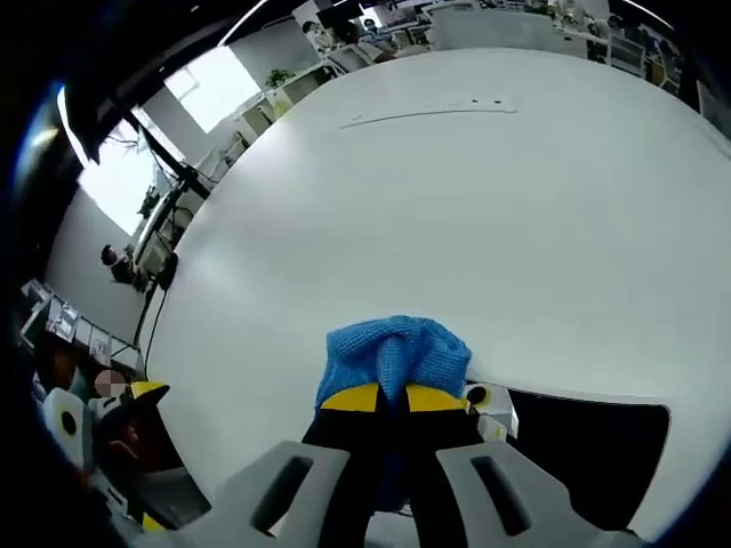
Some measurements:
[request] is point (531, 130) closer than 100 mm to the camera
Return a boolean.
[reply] false
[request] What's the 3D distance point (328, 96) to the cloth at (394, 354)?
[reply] 766 mm
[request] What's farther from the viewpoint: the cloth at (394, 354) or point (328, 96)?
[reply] point (328, 96)
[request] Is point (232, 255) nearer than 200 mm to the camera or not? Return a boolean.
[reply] false
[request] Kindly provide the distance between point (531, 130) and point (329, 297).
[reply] 286 mm
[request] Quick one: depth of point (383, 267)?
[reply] 182 mm
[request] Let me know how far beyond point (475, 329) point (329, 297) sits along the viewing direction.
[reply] 54 mm
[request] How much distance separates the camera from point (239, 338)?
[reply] 208 mm
